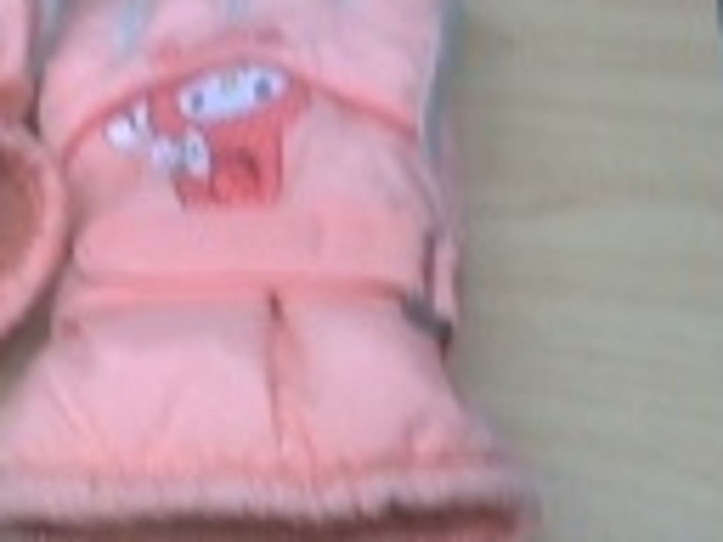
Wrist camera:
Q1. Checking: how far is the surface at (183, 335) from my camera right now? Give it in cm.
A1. approx. 22.5 centimeters

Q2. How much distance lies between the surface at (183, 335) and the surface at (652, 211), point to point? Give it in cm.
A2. approx. 14.2 centimeters

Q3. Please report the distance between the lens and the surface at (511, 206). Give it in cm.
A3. approx. 31.4 centimeters

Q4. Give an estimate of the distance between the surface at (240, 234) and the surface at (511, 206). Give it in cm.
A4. approx. 9.5 centimeters

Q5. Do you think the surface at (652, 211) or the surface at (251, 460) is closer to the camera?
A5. the surface at (251, 460)

